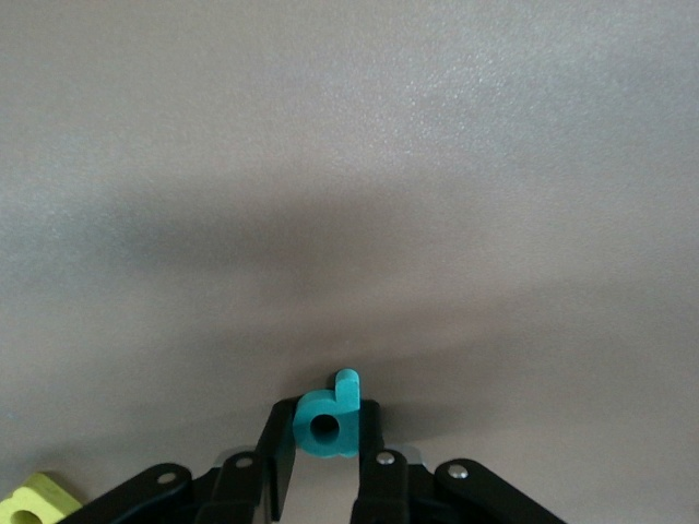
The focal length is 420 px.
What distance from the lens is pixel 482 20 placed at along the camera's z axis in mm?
125

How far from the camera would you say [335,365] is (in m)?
0.152

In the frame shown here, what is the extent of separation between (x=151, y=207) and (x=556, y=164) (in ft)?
0.433

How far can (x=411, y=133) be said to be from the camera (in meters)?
0.133

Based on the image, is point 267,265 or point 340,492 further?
point 340,492

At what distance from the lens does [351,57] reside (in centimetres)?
12.7

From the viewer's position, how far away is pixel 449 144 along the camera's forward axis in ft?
0.439

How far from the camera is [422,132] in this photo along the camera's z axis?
13.3cm

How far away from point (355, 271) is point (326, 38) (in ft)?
0.238

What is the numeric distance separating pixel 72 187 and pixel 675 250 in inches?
7.94

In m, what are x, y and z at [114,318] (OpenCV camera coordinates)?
(-0.083, 0.018, 0.146)

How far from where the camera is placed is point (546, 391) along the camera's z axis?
155 millimetres

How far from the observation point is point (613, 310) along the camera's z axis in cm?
14.8

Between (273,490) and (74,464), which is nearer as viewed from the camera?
(273,490)

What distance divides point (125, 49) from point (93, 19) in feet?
0.038

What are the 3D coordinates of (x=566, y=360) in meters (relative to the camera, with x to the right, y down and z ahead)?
(0.077, 0.034, 0.153)

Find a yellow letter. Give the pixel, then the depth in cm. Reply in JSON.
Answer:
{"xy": [33, 504], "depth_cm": 15.6}

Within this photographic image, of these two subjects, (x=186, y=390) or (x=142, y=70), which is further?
(x=186, y=390)
